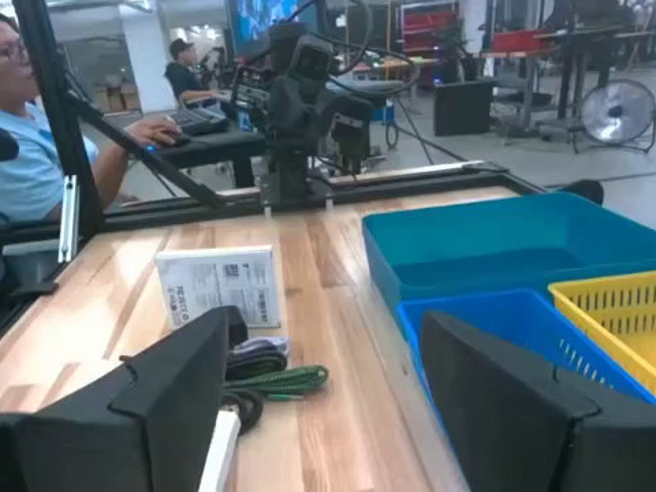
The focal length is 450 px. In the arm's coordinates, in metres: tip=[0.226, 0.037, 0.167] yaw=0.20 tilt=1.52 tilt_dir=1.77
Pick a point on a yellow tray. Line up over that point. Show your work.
Yellow tray: pixel (647, 313)
Going straight down, the gripper lands: below the image
Error right in the image ≈ 0.281 m
Error up in the image ≈ 0.222 m
Image right, in the arm's axes = (cos(yaw), sin(yaw)) = (cos(0.20), sin(0.20)) = (0.980, 0.199)
Image up, in the arm's axes = (-sin(yaw), cos(yaw)) = (-0.199, 0.980)
Move = error right * image right + error up * image up = 0.281 * (0.980, 0.199) + 0.222 * (-0.199, 0.980) = (0.231, 0.273) m
Target = tip + move = (0.226, 0.037) + (0.231, 0.273) = (0.457, 0.310) m
Distance to move = sqrt(0.231^2 + 0.273^2) = 0.358 m
Lined up to begin with (within 0.02 m)? 0.358 >= 0.02, so no
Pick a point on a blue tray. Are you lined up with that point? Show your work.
Blue tray: pixel (514, 313)
Going straight down, the gripper lands: below the image
Error right in the image ≈ 0.166 m
Error up in the image ≈ 0.216 m
Image right, in the arm's axes = (cos(yaw), sin(yaw)) = (cos(0.20), sin(0.20)) = (0.980, 0.199)
Image up, in the arm's axes = (-sin(yaw), cos(yaw)) = (-0.199, 0.980)
Move = error right * image right + error up * image up = 0.166 * (0.980, 0.199) + 0.216 * (-0.199, 0.980) = (0.120, 0.245) m
Target = tip + move = (0.226, 0.037) + (0.120, 0.245) = (0.346, 0.282) m
Distance to move = sqrt(0.120^2 + 0.245^2) = 0.273 m
Lined up (within 0.02 m)? 0.273 >= 0.02, so no
